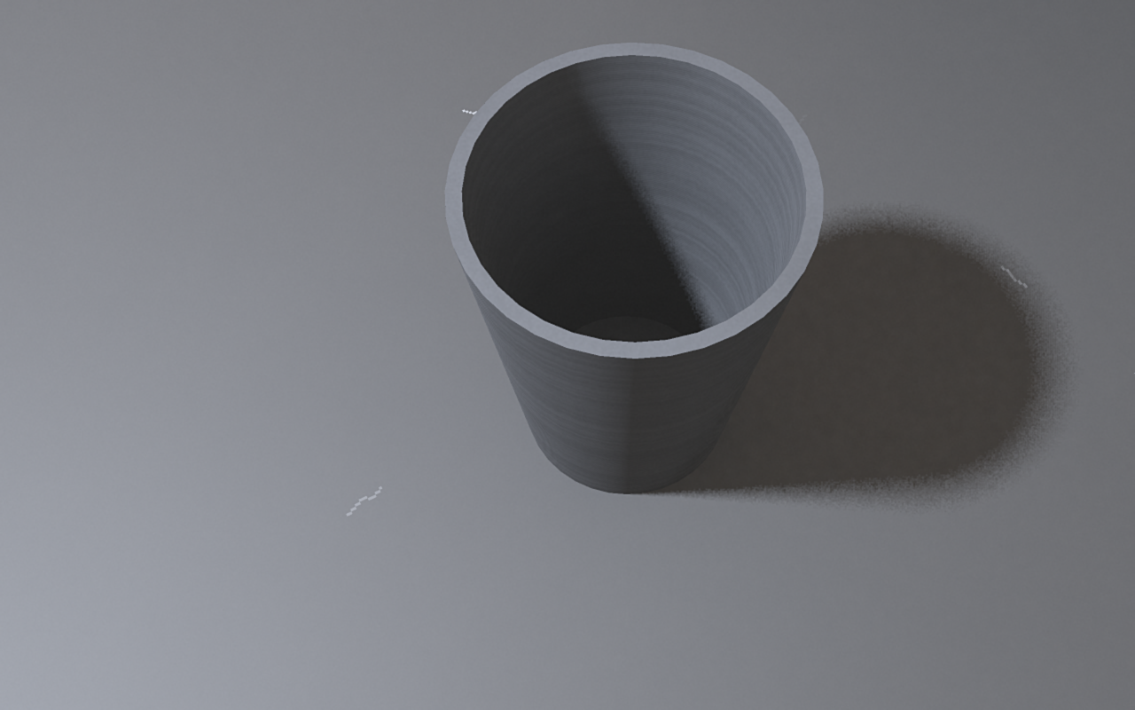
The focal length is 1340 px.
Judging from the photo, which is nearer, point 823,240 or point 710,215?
point 710,215

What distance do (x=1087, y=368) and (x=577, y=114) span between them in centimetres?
14.0

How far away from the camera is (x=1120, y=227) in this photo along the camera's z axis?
1.087 feet

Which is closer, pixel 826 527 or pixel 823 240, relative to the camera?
pixel 826 527

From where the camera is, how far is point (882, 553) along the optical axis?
294 millimetres

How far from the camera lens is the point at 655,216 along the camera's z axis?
0.287m

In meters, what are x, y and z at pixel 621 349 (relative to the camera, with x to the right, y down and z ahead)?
(0.009, -0.001, 0.221)

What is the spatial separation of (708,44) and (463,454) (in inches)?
5.29

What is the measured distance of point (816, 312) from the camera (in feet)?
1.057

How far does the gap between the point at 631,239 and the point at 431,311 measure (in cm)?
5.8

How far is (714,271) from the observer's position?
0.948ft

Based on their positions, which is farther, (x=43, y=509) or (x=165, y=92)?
(x=165, y=92)

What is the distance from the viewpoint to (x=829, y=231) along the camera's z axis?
33.3cm

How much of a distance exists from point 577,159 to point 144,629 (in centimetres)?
13.8

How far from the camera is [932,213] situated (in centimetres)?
33.4

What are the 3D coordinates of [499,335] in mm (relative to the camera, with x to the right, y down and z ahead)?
(-12, -4, 241)

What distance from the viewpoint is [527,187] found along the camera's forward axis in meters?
0.267
